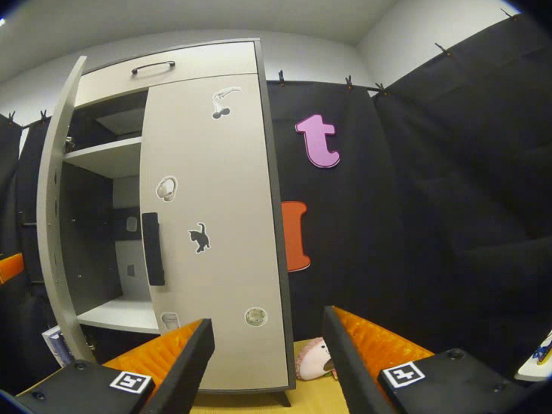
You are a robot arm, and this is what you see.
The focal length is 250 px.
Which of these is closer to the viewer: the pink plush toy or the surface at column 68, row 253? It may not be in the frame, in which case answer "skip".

The surface at column 68, row 253

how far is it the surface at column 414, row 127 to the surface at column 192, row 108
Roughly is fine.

Approximately 101 cm

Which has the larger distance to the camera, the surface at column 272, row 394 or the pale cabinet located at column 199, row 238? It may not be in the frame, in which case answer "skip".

The surface at column 272, row 394

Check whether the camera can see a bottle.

Nope

